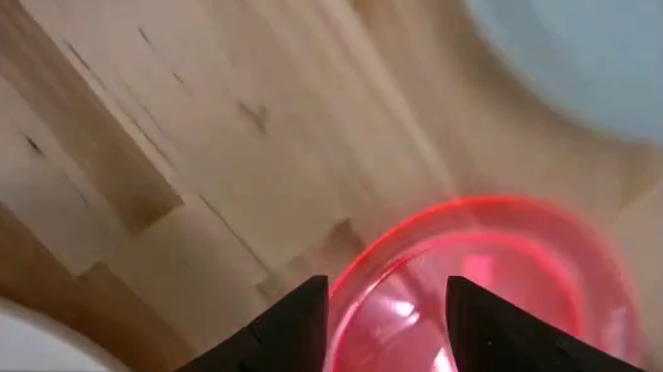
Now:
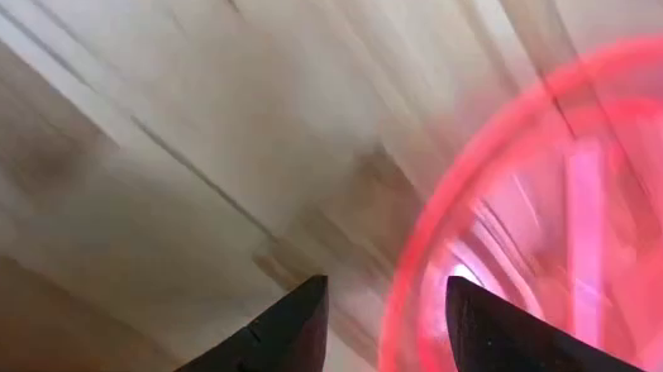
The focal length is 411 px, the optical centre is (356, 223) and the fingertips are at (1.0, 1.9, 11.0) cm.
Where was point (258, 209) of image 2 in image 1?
[264, 253]
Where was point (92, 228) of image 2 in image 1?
[162, 256]
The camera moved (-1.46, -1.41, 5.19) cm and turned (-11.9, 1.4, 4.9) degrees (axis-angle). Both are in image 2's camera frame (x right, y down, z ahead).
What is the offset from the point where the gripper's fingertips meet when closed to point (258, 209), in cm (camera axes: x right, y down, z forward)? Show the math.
Match in image 1: (264, 253)
Lens distortion: small
Corrected for the turn = (264, 253) rotated by (11.9, -1.4, -4.9) degrees = (252, 176)
Parallax in y = 176 - 209 = -33 px
Pixels from centre = 176 - 223 = -47 px
Depth = (focal length × move down - pixels from centre × move ahead) / parallax = (411 × (-1.41) - (-47) × 5.19) / (-33) = (-579.51 - (-243.93)) / (-33) = -335.58 / (-33) = 10.2 cm
Right of the camera = (x - centre x) × depth / focal length = (258 - 356) × 10.2 / 411 = -2.4 cm
Down from the camera = (y - centre y) × depth / focal length = (209 - 223) × 10.2 / 411 = -0.3 cm
Offset = (right, down, depth) - fingertips = (-2.4, -0.3, 10.2) - (1.0, 1.9, 11.0) = (-3.4, -2.2, -0.8) cm
Is that point where the fingertips would close? no
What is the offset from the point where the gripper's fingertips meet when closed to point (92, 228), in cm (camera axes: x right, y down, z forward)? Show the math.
Match in image 1: (162, 256)
Lens distortion: small
Corrected for the turn = (162, 256) rotated by (11.9, -1.4, -4.9) degrees = (149, 187)
Parallax in x = 149 - 92 = 57 px
Pixels from centre = 149 - 356 = -207 px
Depth = (focal length × move right - pixels from centre × move ahead) / parallax = (411 × (-1.46) - (-207) × 5.19) / 57 = (-600.06 - (-1074.33)) / 57 = 474.27 / 57 = 8.3 cm
Right of the camera = (x - centre x) × depth / focal length = (92 - 356) × 8.3 / 411 = -5.3 cm
Down from the camera = (y - centre y) × depth / focal length = (228 - 223) × 8.3 / 411 = 0.1 cm
Offset = (right, down, depth) - fingertips = (-5.3, 0.1, 8.3) - (1.0, 1.9, 11.0) = (-6.3, -1.8, -2.7) cm
Is that point where the fingertips would close? no
